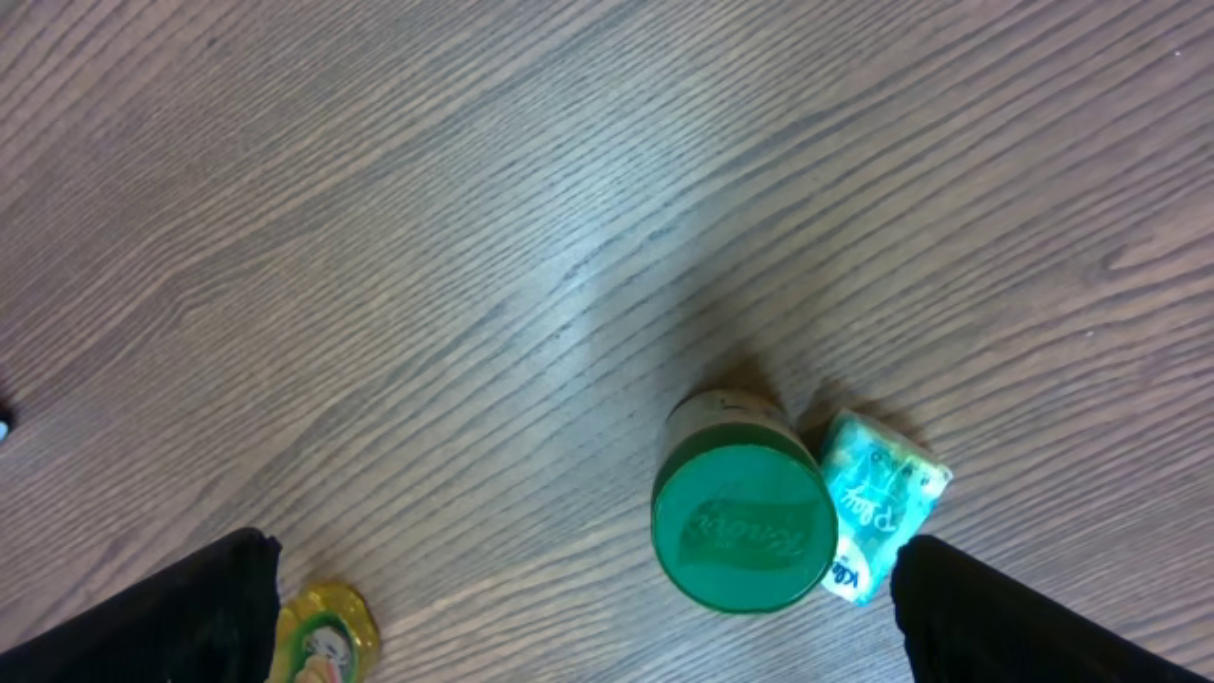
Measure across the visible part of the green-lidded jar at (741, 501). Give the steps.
True size ≈ 6.0 cm
Opposite edges: (653, 501), (829, 501)
Size in the image = 829 − 653 = 176 px
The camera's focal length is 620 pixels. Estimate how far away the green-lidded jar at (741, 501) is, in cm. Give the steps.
Depth = focal length × true size / size in the image = 620 × 6.0 / 176 = 21.1 cm
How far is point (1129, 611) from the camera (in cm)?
28.5
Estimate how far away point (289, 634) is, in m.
0.310
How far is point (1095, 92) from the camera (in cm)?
25.4
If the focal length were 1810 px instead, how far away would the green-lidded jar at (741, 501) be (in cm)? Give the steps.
Depth = focal length × true size / size in the image = 1810 × 6.0 / 176 = 61.7 cm
